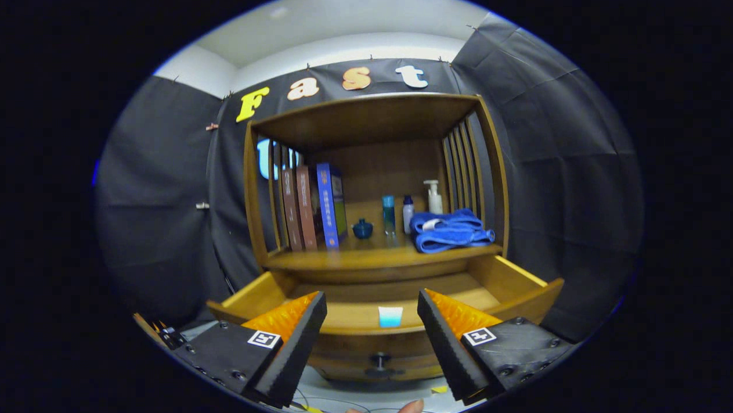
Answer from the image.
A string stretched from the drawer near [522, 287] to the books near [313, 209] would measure five hundred fifty-three millimetres.
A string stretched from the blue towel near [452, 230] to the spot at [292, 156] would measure five hundred sixty millimetres.
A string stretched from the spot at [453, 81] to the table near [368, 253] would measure one thousand four hundred twenty-nine millimetres.
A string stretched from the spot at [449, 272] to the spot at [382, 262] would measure two hundred seven millimetres.
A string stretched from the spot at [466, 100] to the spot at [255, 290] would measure six hundred thirty-five millimetres.
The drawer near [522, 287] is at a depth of two hundred twelve millimetres.
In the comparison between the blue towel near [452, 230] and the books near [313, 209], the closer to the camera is the blue towel.
